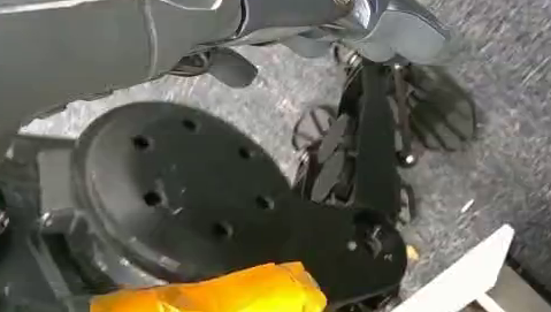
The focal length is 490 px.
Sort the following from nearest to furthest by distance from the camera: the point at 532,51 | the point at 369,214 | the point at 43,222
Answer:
the point at 43,222
the point at 369,214
the point at 532,51

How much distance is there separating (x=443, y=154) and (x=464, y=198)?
6.9 cm

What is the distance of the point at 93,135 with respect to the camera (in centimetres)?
22.6

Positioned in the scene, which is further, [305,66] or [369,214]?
[305,66]

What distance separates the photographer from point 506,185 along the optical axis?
63.4 cm

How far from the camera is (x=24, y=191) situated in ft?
0.721

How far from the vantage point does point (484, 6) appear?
590mm

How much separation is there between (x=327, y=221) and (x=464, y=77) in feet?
1.280

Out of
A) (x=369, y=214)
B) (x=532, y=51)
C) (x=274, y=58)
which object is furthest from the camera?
(x=274, y=58)

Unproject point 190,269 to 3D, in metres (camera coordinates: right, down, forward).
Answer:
(-0.035, 0.047, 0.204)

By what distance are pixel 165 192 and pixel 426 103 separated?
50.5 centimetres

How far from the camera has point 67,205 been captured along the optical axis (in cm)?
20.6

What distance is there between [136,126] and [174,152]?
0.022 m

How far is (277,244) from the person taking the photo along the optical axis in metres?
0.237

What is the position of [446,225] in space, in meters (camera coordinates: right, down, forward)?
(0.251, 0.101, 0.701)

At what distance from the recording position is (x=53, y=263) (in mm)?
219

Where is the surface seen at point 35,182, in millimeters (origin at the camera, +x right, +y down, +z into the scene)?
(-103, 12, 220)

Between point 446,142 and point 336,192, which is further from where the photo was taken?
point 446,142

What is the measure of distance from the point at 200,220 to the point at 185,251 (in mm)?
17

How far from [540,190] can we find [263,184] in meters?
0.500

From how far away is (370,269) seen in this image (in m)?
0.329

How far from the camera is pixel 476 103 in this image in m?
0.628

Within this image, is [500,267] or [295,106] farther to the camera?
[295,106]
